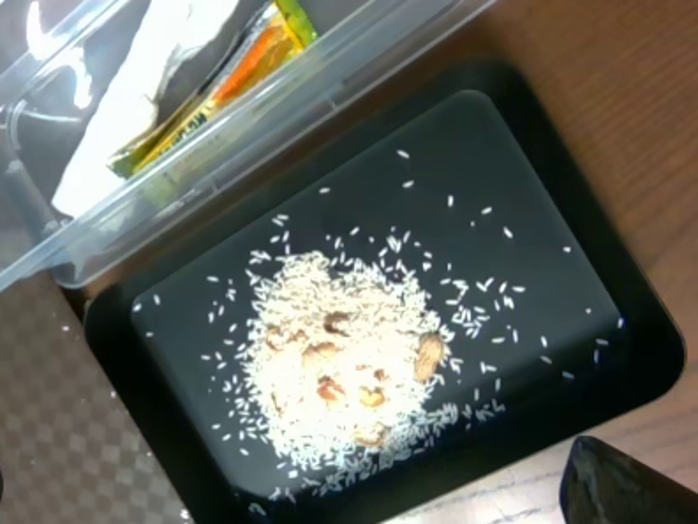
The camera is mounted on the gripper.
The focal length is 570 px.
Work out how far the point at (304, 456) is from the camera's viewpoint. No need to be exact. 14 in.
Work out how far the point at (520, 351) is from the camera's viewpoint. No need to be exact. 13 in.
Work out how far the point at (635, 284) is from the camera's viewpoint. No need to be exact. 12 in.
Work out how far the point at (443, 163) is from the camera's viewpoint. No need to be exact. 13 in.
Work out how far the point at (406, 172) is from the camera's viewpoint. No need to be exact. 13 in.
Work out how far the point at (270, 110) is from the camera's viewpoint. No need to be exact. 12 in.
